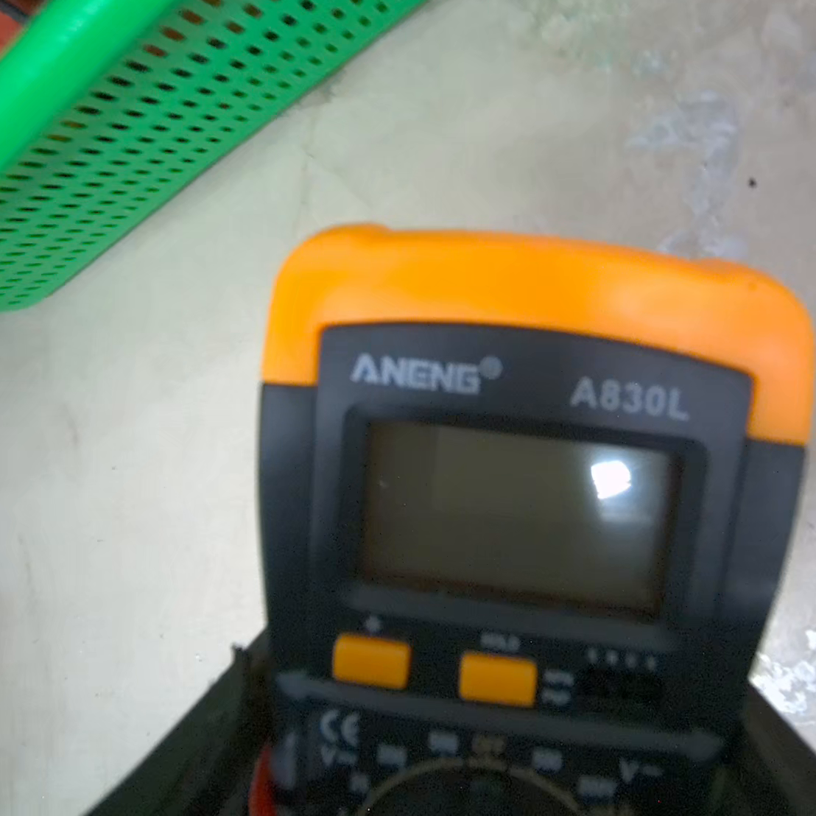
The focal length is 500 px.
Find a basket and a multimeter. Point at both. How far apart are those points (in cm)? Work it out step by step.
Basket: pixel (127, 162), depth ≈ 18.3 cm
Multimeter: pixel (540, 292), depth ≈ 6.3 cm
Gap across the image ≈ 15.2 cm
Depth gap = 18.3 − 6.3 = 12.0 cm
Distance = √(gap across the image² + depth gap²) = √(15.2² + 12.0²) = 19.4 cm
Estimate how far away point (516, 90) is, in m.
0.17
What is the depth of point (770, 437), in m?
0.07
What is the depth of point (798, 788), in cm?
6.1
